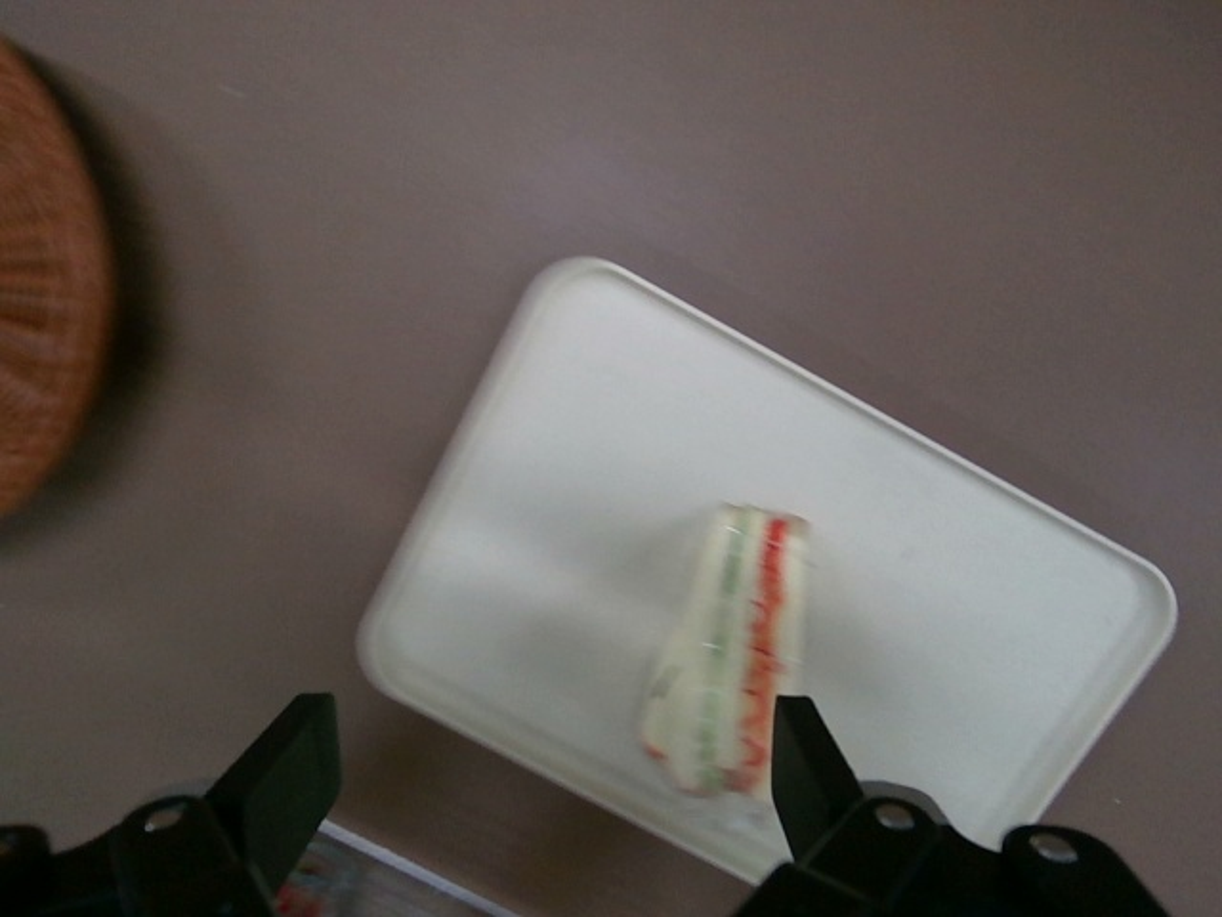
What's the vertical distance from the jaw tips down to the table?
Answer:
24.1 centimeters
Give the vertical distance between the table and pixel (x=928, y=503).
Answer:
0.0 centimeters
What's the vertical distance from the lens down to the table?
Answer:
39.4 centimeters
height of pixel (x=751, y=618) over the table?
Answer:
1.8 centimeters
